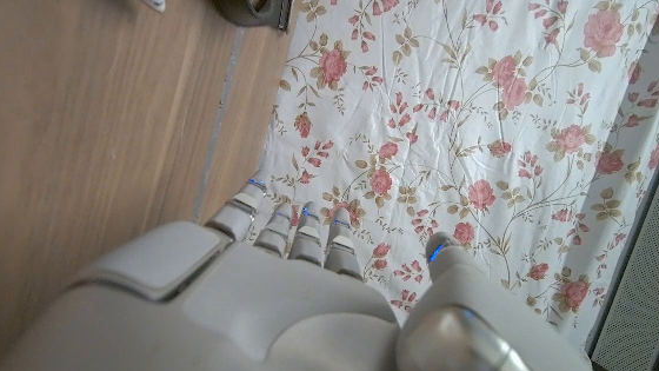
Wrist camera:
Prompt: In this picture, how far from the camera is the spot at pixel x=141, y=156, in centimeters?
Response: Roughly 16.6 centimeters from the viewpoint.

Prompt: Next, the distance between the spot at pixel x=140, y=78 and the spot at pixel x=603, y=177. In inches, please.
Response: Estimated: 34.4 inches.

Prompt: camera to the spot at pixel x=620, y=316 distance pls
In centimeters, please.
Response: Looks like 115.1 centimeters.

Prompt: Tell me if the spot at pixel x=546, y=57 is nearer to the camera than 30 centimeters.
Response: no

